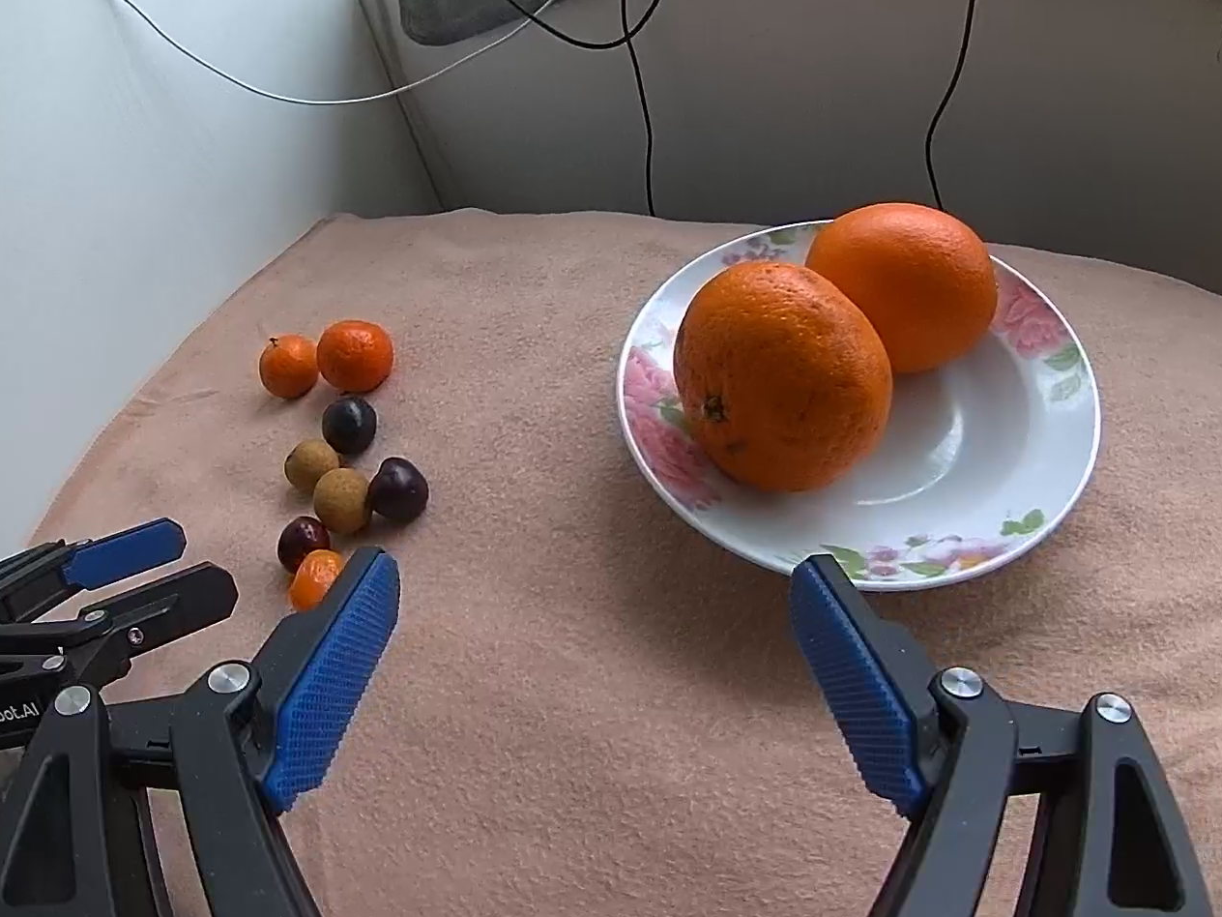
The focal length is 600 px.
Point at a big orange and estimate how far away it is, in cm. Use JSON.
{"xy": [781, 372], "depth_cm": 14.9}
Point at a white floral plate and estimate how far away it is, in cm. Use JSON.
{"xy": [985, 456], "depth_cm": 17.2}
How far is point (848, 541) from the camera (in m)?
0.158
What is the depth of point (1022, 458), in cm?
15.9
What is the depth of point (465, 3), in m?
0.421
